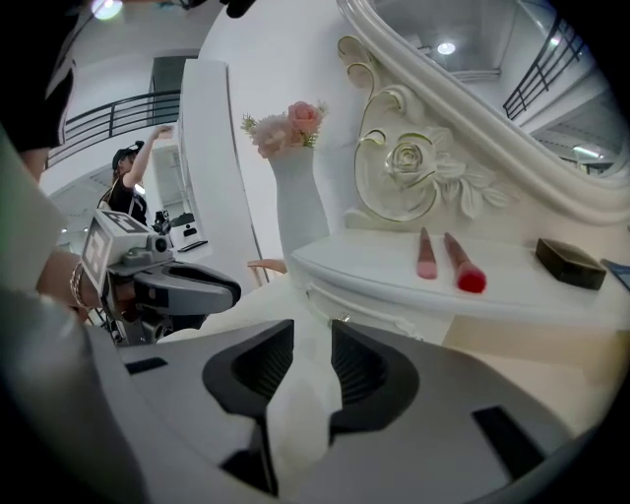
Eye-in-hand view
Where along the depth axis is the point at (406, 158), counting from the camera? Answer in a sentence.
Seen from the camera, the point at (406, 158) lies at a depth of 0.144 m.
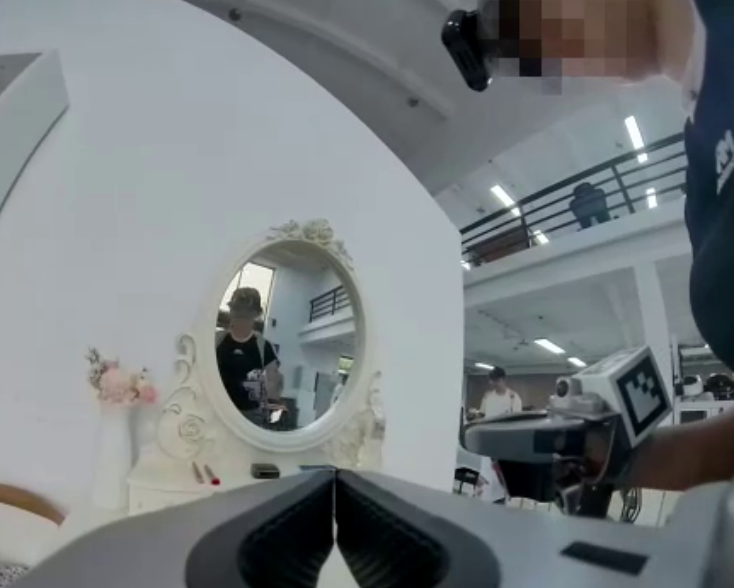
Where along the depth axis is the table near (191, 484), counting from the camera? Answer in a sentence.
Seen from the camera, the table near (191, 484) lies at a depth of 0.345 m.
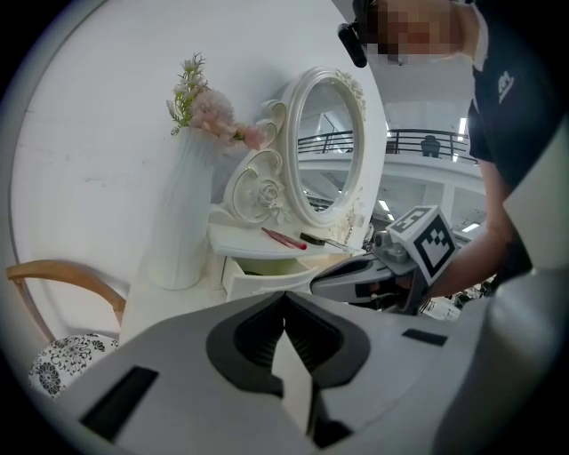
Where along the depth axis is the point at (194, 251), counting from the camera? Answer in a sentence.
Seen from the camera, the point at (194, 251) lies at a depth of 0.181 m.
